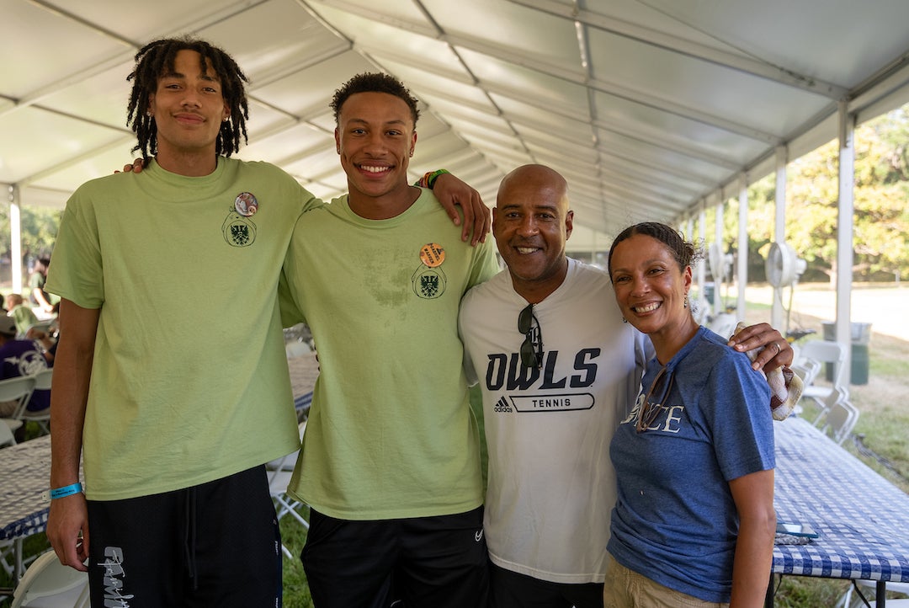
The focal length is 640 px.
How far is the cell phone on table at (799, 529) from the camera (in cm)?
227.0
